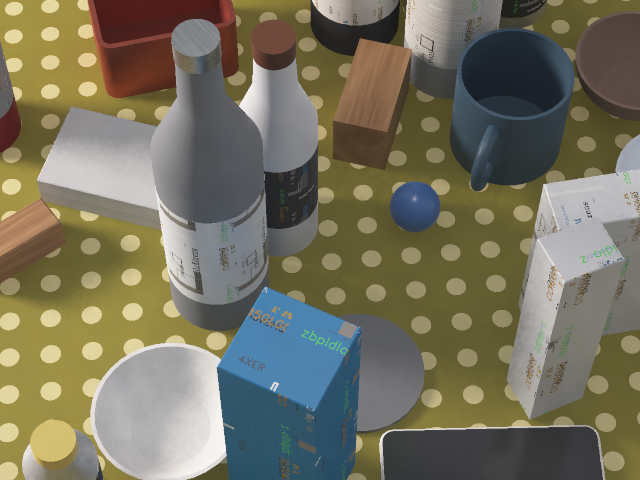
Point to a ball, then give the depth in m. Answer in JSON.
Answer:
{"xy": [415, 206], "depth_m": 1.235}

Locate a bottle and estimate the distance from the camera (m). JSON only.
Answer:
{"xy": [60, 454], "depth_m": 1.047}

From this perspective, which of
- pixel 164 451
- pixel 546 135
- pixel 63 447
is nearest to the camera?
pixel 63 447

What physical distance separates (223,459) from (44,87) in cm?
37.5

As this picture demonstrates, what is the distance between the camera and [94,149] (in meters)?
1.271

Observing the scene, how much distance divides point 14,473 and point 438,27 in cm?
47.2

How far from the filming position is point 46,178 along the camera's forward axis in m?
1.256

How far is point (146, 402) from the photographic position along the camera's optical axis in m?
1.181

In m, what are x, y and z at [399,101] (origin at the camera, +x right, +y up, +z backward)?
(0.064, 0.111, -1.292)

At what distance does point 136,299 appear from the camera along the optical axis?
4.045ft

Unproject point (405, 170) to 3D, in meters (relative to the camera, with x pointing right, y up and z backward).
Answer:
(0.069, 0.056, -1.298)

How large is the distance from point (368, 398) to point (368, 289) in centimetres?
9.6

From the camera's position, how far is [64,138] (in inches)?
50.27

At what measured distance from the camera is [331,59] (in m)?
1.359

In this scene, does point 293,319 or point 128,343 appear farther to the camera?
point 128,343

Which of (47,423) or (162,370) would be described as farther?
(162,370)

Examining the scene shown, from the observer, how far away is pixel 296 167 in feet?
3.799

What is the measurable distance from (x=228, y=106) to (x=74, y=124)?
281mm

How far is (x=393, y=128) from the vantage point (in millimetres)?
1292
